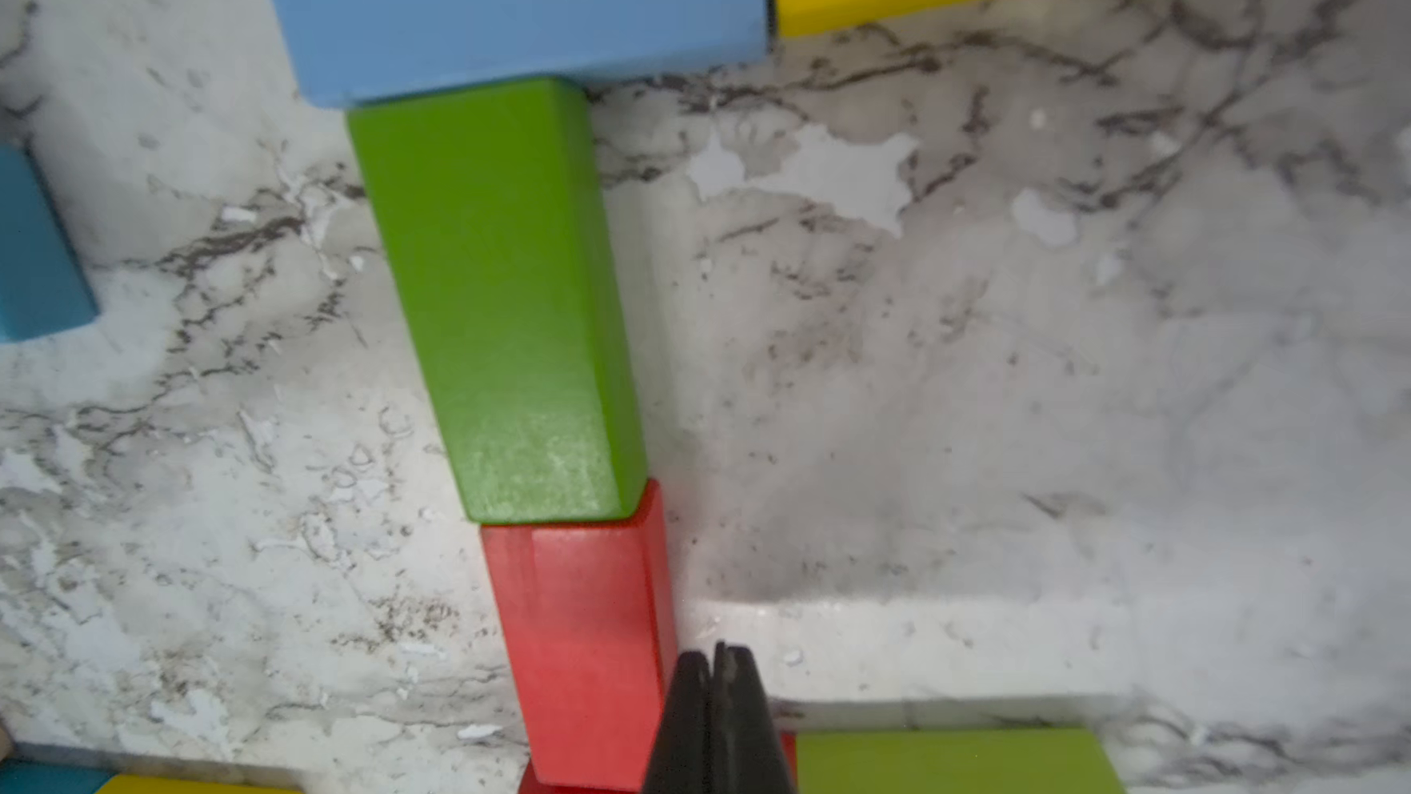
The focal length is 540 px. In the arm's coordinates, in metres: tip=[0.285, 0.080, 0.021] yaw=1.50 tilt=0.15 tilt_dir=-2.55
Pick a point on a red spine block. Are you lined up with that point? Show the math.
Red spine block: pixel (585, 634)
Spot straight below the gripper: (710, 614)
Error right in the image: about -0.021 m
Error up in the image: about 0.007 m, ignoring height (the point only appears below the landing spot because of the viewpoint)
Image right, in the arm's axes = (cos(yaw), sin(yaw)) = (cos(1.50), sin(1.50)) = (0.071, 0.997)
Image up, in the arm's axes = (-sin(yaw), cos(yaw)) = (-0.997, 0.071)
Move = error right * image right + error up * image up = -0.021 * (0.071, 0.997) + 0.007 * (-0.997, 0.071) = (-0.008, -0.020) m
Goal = tip + move = (0.285, 0.080) + (-0.008, -0.020) = (0.277, 0.060) m
Length of the move = sqrt((-0.008)^2 + (-0.020)^2) = 0.022 m
Lined up (within 0.02 m)? 0.022 >= 0.02, so no
